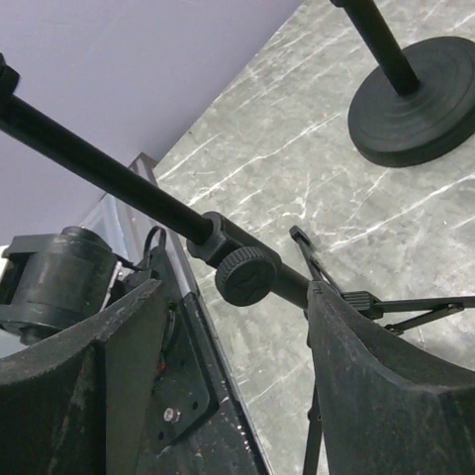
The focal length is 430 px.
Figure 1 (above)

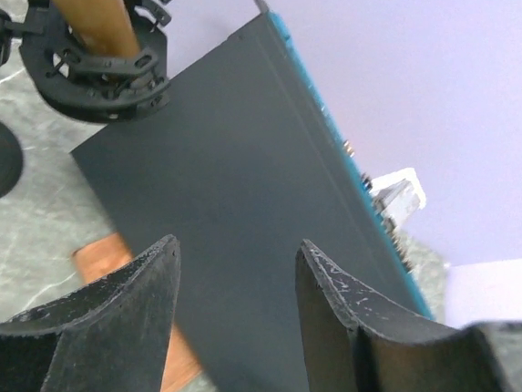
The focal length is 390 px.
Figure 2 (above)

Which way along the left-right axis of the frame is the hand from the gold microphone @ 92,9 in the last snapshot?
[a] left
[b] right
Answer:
b
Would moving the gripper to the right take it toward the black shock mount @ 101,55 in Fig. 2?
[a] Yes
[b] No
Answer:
b
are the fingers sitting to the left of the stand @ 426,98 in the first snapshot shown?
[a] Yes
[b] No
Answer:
a
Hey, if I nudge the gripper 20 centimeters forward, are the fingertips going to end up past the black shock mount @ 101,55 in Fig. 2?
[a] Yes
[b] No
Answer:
a
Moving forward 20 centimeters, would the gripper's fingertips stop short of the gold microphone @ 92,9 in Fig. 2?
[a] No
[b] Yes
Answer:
a
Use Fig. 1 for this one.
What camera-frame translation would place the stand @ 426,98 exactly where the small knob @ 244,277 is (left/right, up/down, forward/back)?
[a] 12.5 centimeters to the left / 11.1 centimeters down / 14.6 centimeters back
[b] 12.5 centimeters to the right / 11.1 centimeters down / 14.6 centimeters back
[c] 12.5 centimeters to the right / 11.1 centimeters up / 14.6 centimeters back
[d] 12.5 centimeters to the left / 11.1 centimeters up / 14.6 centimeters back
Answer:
a
